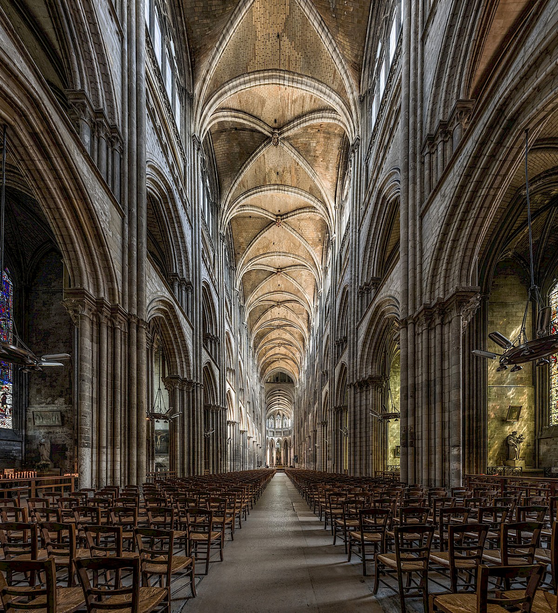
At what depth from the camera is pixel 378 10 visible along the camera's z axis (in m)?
20.8

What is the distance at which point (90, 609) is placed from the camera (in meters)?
3.60

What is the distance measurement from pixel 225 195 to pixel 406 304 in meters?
22.5

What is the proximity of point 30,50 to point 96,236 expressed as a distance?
18.1ft

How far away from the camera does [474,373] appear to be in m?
17.9

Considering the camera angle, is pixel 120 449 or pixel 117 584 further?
pixel 120 449

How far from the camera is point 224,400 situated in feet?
114

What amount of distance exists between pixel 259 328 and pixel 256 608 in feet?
192

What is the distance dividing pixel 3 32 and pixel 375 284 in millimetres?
16226

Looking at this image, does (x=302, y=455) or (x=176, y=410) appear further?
(x=302, y=455)

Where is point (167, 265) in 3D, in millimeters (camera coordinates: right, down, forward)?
(-4969, -1826, 21844)

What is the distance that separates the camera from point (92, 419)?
461 inches

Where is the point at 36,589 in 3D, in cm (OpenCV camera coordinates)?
(-172, 202, 349)

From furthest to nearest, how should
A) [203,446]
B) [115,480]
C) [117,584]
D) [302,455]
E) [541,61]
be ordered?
1. [302,455]
2. [203,446]
3. [115,480]
4. [541,61]
5. [117,584]

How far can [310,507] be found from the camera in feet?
51.6

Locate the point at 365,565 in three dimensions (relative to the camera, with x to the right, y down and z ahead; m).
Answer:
(1.15, 3.45, 6.54)

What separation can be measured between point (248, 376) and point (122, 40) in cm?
4530

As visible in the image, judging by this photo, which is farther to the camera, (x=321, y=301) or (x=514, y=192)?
(x=321, y=301)

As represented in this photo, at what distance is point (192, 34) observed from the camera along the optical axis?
74.8 feet

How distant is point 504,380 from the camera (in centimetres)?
2125

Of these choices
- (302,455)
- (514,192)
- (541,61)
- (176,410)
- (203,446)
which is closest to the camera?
(541,61)

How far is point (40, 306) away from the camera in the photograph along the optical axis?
2023 centimetres

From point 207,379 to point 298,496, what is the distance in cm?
1045
